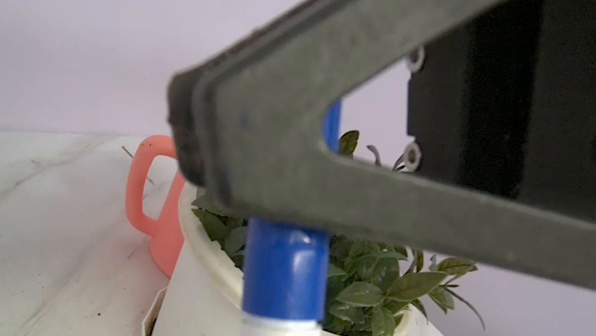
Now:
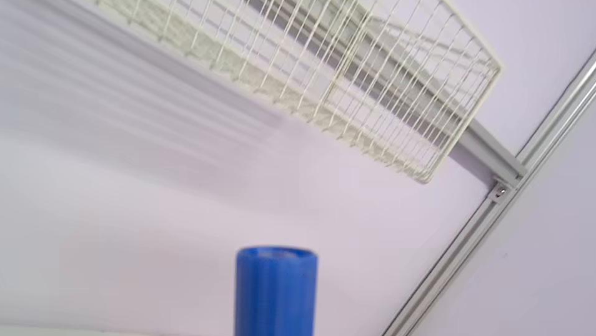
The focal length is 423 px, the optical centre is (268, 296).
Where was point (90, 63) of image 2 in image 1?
out of view
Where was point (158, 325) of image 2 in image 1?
out of view
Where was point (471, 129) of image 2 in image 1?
out of view
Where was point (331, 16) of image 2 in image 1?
out of view
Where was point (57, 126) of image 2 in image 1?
out of view
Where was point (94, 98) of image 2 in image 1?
out of view
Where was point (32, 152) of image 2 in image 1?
out of view
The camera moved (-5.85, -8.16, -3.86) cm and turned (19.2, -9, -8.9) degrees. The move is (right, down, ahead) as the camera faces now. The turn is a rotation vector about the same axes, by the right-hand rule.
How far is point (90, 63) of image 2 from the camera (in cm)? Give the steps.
Match in image 1: out of view, so can't triangulate
Estimated depth ≈ 32.1 cm
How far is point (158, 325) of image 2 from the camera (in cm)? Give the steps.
Match in image 1: out of view, so can't triangulate
Estimated depth ≈ 51.4 cm
